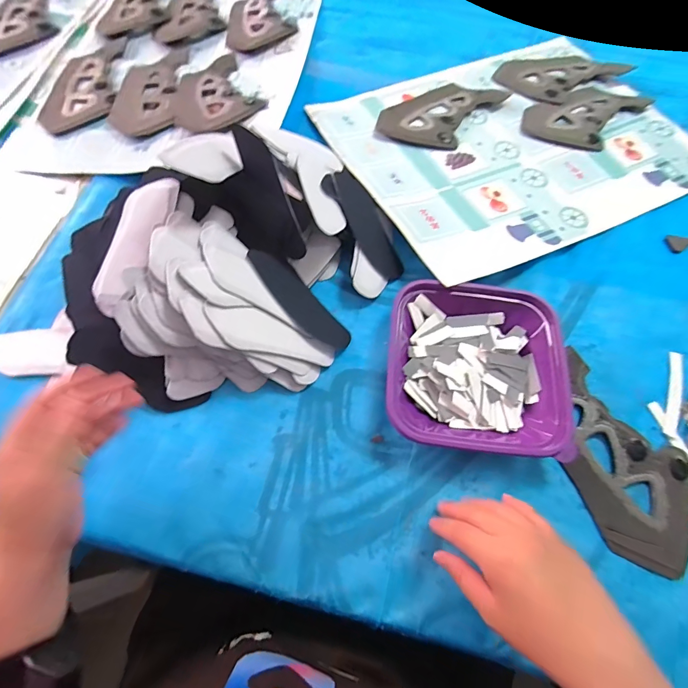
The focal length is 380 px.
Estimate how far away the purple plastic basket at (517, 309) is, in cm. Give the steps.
Edge pixels: (386, 370), (569, 371)
Actual size ~ 19.5 cm
Size in pixels = sqrt((569 - 386)**2 + (371 - 370)**2) = 183 px
Distance from the camera = focal length * actual size / size in pixels = 380 * 19.5 / 183 = 40.5 cm
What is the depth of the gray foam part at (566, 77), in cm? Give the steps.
Edge pixels: (492, 77), (633, 68)
Actual size ~ 24.3 cm
Size in pixels = sqrt((633 - 492)**2 + (77 - 68)**2) = 141 px
Distance from the camera = focal length * actual size / size in pixels = 380 * 24.3 / 141 = 65.5 cm
